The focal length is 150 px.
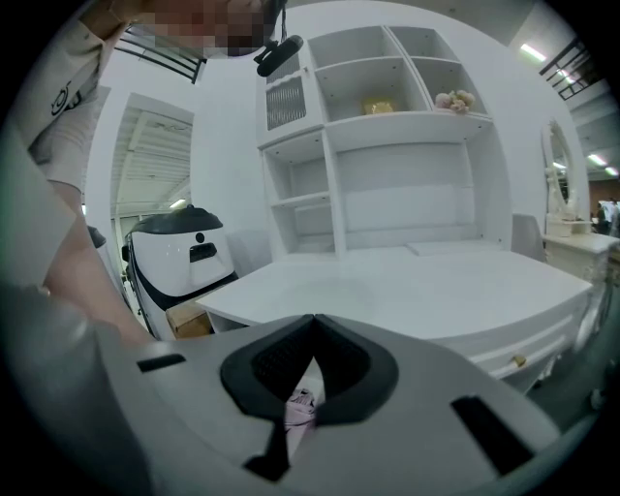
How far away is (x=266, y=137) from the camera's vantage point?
50.8cm

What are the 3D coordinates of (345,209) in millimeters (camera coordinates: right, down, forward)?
(159, -178, 716)

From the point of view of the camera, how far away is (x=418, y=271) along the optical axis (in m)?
0.339

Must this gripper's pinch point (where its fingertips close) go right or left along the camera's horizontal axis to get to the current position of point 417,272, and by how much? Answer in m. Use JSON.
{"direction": "right", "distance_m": 0.279}

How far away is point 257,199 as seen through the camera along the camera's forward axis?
0.887 metres

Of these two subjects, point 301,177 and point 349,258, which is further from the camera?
point 301,177

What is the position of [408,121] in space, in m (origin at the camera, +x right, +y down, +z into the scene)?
(0.342, -0.447, 0.379)

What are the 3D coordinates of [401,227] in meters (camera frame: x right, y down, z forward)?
(0.420, -0.086, 0.639)

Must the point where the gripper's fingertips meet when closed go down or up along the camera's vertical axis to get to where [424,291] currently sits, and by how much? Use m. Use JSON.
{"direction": "down", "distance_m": 0.040}

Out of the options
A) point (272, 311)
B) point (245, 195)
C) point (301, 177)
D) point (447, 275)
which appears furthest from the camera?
point (245, 195)

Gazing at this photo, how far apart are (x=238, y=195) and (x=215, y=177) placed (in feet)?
1.103

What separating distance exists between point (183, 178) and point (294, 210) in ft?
13.006

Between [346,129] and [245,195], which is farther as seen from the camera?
[245,195]

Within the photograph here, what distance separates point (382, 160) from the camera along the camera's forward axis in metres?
0.609

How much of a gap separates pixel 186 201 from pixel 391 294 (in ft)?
18.651

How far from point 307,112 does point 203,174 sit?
1132 mm

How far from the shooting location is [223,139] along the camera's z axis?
2.960ft

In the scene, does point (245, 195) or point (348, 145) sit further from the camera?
point (245, 195)

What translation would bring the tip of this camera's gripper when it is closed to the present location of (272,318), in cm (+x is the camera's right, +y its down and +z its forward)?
(-6.4, 7.4, 12.7)

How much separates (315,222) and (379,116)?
547mm

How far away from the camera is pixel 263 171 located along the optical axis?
560mm

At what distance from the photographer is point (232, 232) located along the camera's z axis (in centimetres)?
102.5

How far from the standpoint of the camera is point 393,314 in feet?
0.672

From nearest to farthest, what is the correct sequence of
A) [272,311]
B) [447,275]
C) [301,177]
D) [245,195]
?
[272,311] < [447,275] < [301,177] < [245,195]

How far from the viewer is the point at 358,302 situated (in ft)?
0.838

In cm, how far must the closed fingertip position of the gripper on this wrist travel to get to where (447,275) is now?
38.0

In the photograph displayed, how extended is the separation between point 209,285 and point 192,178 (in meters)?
1.169
